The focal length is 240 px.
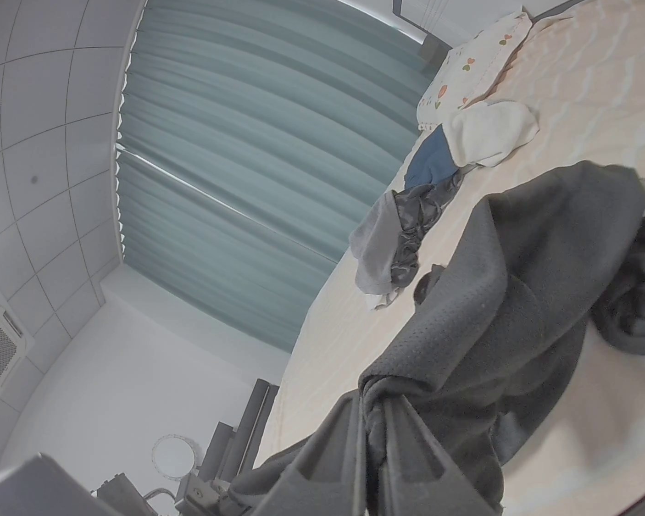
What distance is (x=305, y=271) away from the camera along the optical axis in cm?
219.2

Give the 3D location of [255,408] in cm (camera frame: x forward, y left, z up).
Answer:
(236.1, 79.7, -165.5)

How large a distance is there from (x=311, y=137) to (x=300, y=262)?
1055 mm

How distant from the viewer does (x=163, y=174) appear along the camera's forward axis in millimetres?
1990

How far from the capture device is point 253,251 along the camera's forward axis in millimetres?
2217

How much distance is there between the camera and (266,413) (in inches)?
92.60

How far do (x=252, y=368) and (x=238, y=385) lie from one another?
0.28 m

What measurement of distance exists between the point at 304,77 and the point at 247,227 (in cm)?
127.5

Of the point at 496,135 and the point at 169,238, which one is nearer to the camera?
the point at 496,135

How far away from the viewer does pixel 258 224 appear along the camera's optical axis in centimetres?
203.7

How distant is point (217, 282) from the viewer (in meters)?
2.59

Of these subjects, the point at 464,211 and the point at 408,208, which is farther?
the point at 408,208

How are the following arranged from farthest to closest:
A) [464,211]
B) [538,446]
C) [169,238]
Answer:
[169,238], [464,211], [538,446]

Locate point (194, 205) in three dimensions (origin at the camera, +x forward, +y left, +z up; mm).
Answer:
(2099, 1195, 482)

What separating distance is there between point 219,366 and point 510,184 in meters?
3.20

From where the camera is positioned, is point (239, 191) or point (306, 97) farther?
point (239, 191)

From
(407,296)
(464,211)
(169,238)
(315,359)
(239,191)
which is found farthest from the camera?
(169,238)

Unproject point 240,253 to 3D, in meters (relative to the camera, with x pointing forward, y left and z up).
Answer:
(2.266, 0.792, 0.046)

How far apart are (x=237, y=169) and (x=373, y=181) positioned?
1068 mm

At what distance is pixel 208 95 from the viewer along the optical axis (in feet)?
5.03

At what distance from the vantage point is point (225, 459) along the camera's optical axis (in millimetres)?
1865

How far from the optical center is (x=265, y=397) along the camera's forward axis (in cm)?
250.0

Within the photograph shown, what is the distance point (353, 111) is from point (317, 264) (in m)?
1.26
